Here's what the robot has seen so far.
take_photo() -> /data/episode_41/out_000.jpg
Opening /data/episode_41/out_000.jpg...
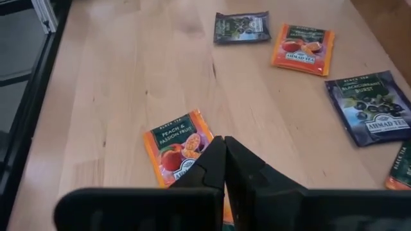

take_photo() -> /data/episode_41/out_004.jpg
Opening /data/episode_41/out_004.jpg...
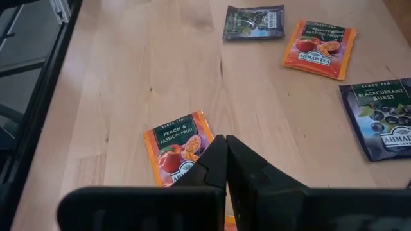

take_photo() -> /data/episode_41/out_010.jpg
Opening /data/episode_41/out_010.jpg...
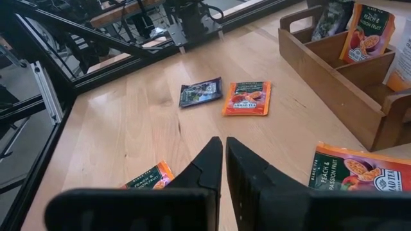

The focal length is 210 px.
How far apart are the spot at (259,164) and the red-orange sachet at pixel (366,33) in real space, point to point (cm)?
27.7 centimeters
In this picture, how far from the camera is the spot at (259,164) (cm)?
7.6 centimeters
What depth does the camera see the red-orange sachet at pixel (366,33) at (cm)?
25.3 centimeters
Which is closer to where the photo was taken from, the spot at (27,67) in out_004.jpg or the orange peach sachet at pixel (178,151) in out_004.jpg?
the orange peach sachet at pixel (178,151) in out_004.jpg
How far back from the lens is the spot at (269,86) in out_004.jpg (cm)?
22.6 centimeters
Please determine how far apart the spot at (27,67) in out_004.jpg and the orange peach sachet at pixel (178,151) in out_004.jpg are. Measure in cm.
29.7 centimeters
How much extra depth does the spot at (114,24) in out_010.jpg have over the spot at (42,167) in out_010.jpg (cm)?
129.0 centimeters
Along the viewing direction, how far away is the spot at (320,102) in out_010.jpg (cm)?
26.9 centimeters
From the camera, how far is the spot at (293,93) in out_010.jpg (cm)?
29.8 centimeters
